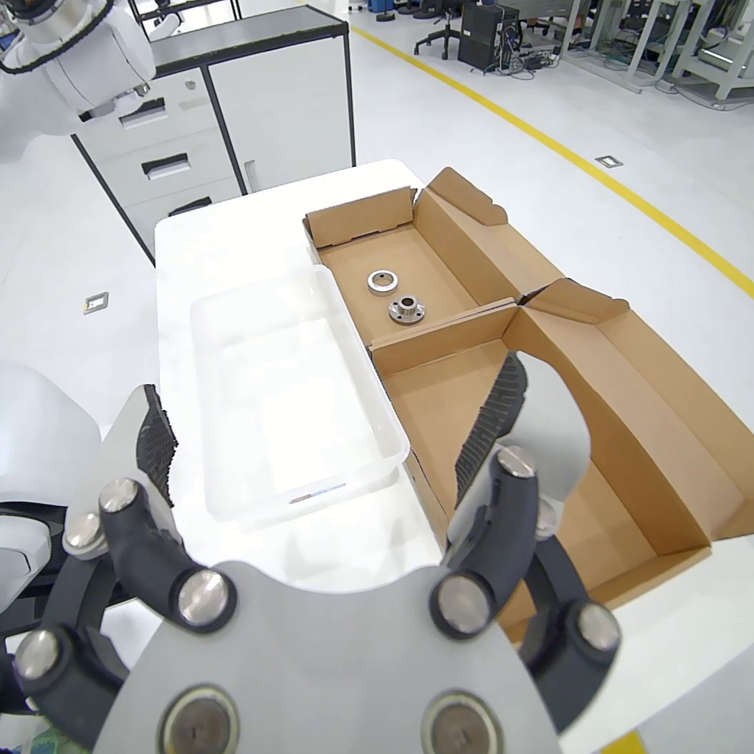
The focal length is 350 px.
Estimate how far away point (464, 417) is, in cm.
43.7
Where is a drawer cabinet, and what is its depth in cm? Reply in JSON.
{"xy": [184, 163], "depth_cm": 98.1}
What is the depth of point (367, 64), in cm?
326.7
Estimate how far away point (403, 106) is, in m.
2.62
